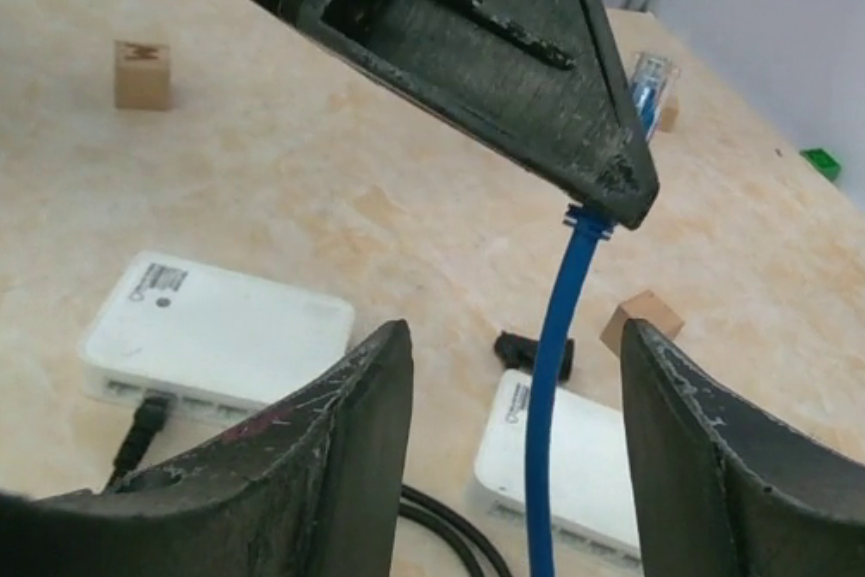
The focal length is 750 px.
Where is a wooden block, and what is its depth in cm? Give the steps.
Position in the image: (143, 59)
Edges: (143, 43), (143, 109)
Span in pixels = 109 - 43 = 66 px
True span ≈ 3.9 cm
Depth = focal length × true span / span in pixels = 750 × 3.9 / 66 = 44.3 cm
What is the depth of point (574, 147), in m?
0.160
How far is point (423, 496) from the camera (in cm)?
32.1
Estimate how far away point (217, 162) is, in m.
0.440
